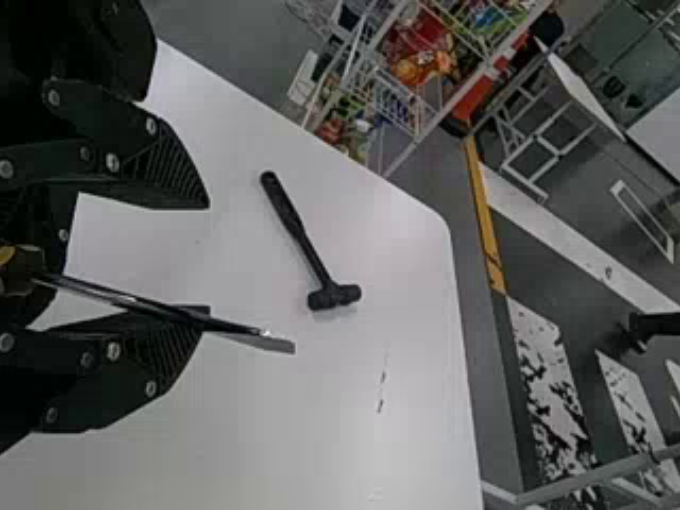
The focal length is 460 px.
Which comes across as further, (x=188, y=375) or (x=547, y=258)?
(x=547, y=258)

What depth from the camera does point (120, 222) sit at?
45.6 centimetres

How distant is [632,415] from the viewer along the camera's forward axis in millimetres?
2382

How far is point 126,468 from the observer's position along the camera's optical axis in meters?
0.335

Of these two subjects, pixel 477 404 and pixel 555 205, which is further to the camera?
pixel 555 205

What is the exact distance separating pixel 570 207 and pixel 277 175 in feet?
13.265

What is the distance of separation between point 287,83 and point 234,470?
245.8 cm

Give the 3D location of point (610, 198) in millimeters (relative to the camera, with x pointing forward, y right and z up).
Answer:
(5177, 3116, 649)

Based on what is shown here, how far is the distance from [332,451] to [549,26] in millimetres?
4173

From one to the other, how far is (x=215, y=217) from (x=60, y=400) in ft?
1.386

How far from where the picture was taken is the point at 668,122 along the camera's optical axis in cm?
721.6

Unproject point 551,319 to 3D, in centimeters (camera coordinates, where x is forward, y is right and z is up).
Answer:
(252.2, 117.5, -36.1)

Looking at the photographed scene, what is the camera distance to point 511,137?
154.75 inches

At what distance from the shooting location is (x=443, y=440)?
51.8 centimetres

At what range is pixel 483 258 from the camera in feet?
8.226

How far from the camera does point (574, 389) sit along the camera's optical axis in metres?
2.210

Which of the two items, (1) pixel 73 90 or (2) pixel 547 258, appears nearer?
(1) pixel 73 90

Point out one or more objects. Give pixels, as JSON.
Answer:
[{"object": "shaft", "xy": [126, 300]}]
